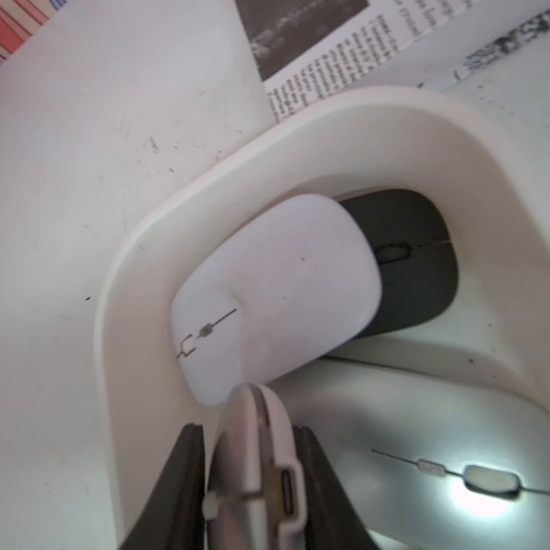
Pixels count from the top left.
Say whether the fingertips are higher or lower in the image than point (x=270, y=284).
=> lower
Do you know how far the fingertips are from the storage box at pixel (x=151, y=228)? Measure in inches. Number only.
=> 3.6
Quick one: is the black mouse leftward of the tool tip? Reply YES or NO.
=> NO
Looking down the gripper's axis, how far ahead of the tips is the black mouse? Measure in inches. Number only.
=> 2.0
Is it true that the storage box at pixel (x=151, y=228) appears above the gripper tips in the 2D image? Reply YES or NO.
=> YES
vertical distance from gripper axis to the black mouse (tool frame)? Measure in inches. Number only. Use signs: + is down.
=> -1.3
